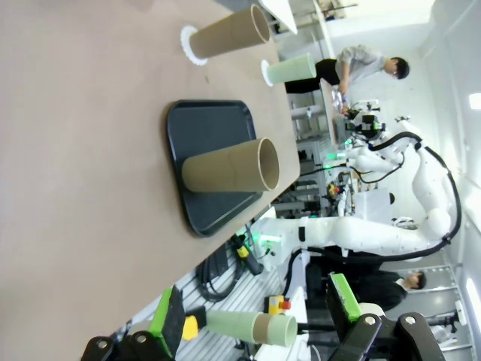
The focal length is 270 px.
Question: Is the tan cup at [244, 167] more than 4 cm wide, edge to edge? True or false?
Answer: True

Question: The tan cup at [244, 167]: how long? Tell me briefly.
Answer: Roughly 17.0 cm.

Question: When you look at this photo, can you tell me which of the two, the black tray or the tan cup at [244, 167], is positioned farther away from the camera that took it? Answer in a sentence.
Answer: The black tray lies farther out.

Question: Estimate, in the real 3D scene, the distance from the tan cup at [244, 167] to the black tray at [203, 127]. Tell me briefly.
Answer: Roughly 19.0 cm.

